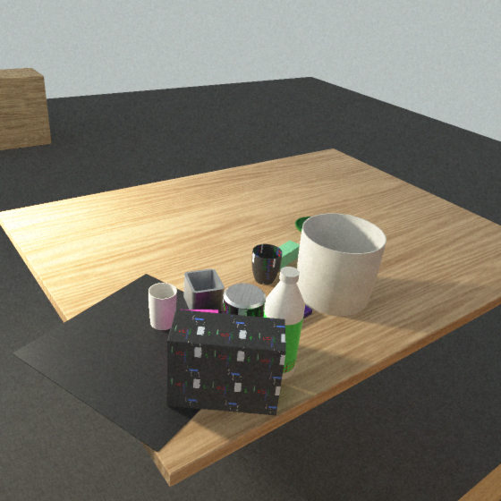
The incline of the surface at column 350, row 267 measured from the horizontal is 89 degrees.
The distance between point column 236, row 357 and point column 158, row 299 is 9.2 inches.
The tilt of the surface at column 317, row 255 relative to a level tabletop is 90 degrees.
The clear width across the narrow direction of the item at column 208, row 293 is 2.1 inches.
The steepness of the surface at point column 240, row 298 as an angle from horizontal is 0 degrees.
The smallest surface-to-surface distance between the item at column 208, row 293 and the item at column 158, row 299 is 1.4 inches.
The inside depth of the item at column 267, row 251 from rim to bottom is 2.7 inches.
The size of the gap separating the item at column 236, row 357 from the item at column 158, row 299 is 4.3 inches.
